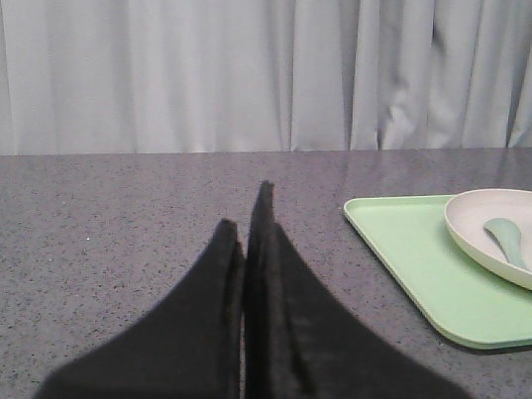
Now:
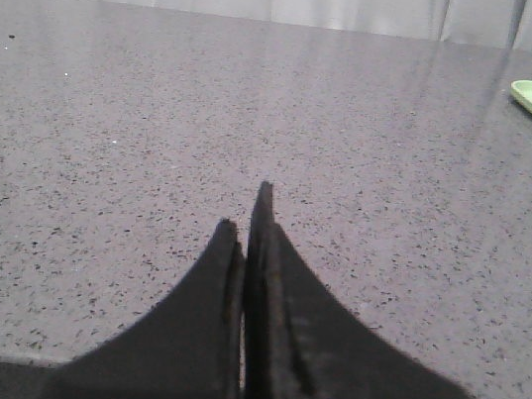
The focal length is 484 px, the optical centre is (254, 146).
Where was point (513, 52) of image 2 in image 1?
[350, 155]
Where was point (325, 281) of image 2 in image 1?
out of view
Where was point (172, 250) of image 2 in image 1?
out of view
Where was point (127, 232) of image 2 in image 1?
out of view
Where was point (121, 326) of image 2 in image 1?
out of view
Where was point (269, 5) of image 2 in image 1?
[134, 138]
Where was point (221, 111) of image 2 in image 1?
[89, 295]
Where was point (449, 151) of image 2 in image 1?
hidden
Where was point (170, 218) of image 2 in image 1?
out of view
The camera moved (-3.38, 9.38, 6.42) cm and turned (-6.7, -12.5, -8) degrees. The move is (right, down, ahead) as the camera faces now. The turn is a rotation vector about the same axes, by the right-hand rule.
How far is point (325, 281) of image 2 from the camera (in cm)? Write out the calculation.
In image 1: out of view, so can't triangulate
Depth ≈ 22.7 cm
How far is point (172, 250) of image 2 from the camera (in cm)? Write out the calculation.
In image 1: out of view, so can't triangulate
Depth ≈ 23.7 cm
